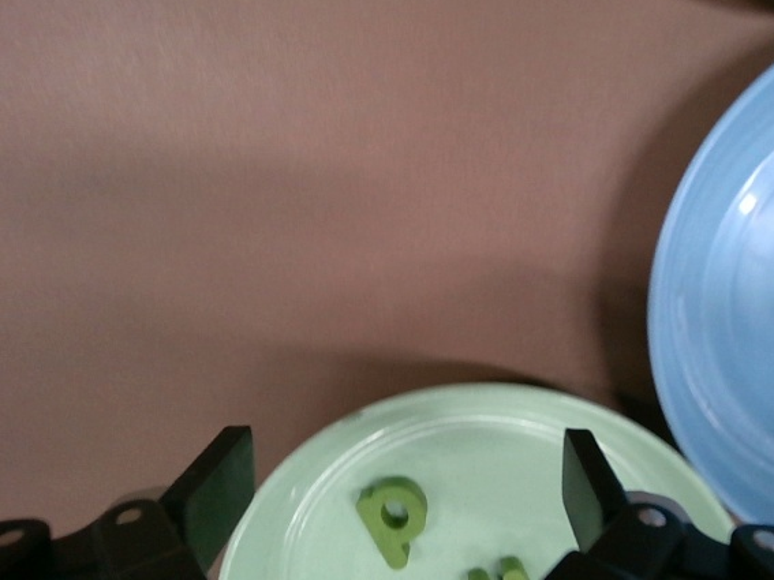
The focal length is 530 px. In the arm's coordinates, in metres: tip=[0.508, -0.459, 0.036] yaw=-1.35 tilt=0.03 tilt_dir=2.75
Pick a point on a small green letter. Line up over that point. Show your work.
Small green letter: at (392, 505)
Spot straight below the gripper: (414, 418)
Offset right in the image ≈ -0.010 m
Offset up in the image ≈ -0.040 m
Image right, in the arm's axes = (cos(yaw), sin(yaw)) = (cos(-1.35), sin(-1.35)) = (0.219, -0.976)
Image up, in the arm's axes = (-sin(yaw), cos(yaw)) = (0.976, 0.219)
Move = offset right · image right + offset up · image up = -0.010 · (0.219, -0.976) + (-0.040) · (0.976, 0.219) = (-0.041, 0.001) m
Goal = tip + move = (0.508, -0.459) + (-0.041, 0.001) = (0.467, -0.458) m
Length of the move = √((-0.041)² + 0.001²) = 0.041 m
Lined up before moving (within 0.02 m)? 0.041 ≥ 0.02, so no
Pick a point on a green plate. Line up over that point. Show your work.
Green plate: at (478, 444)
Spot straight below the gripper: (414, 418)
Offset right in the image ≈ 0.023 m
Offset up in the image ≈ -0.014 m
Image right, in the arm's axes = (cos(yaw), sin(yaw)) = (cos(-1.35), sin(-1.35)) = (0.219, -0.976)
Image up, in the arm's axes = (-sin(yaw), cos(yaw)) = (0.976, 0.219)
Move = offset right · image right + offset up · image up = 0.023 · (0.219, -0.976) + (-0.014) · (0.976, 0.219) = (-0.009, -0.026) m
Goal = tip + move = (0.508, -0.459) + (-0.009, -0.026) = (0.499, -0.485) m
Length of the move = √((-0.009)² + (-0.026)²) = 0.028 m
Lined up before moving (within 0.02 m)? 0.028 ≥ 0.02, so no
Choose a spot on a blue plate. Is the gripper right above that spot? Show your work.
Blue plate: at (762, 287)
Spot straight below the gripper: (414, 418)
Offset right in the image ≈ 0.128 m
Offset up in the image ≈ 0.046 m
Image right, in the arm's axes = (cos(yaw), sin(yaw)) = (cos(-1.35), sin(-1.35)) = (0.219, -0.976)
Image up, in the arm's axes = (-sin(yaw), cos(yaw)) = (0.976, 0.219)
Move = offset right · image right + offset up · image up = 0.128 · (0.219, -0.976) + 0.046 · (0.976, 0.219) = (0.073, -0.115) m
Goal = tip + move = (0.508, -0.459) + (0.073, -0.115) = (0.581, -0.574) m
Length of the move = √(0.073² + (-0.115)²) = 0.136 m
Lined up (within 0.02 m)? 0.136 ≥ 0.02, so no
